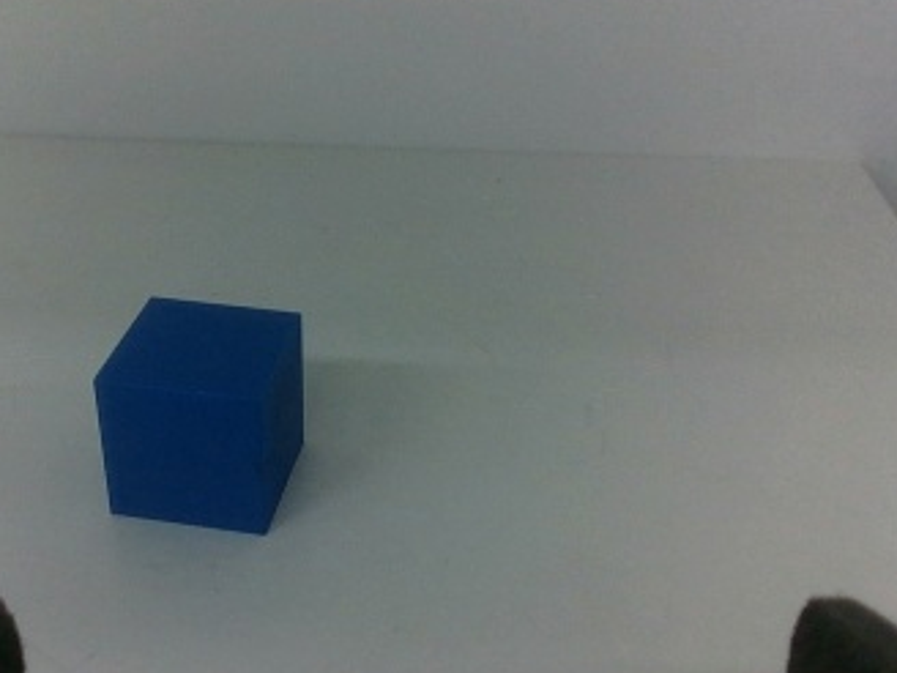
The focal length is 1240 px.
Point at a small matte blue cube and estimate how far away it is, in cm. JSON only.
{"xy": [195, 414], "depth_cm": 35.7}
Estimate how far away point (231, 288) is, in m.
0.52
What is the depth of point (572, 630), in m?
0.36
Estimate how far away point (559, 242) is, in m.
0.56
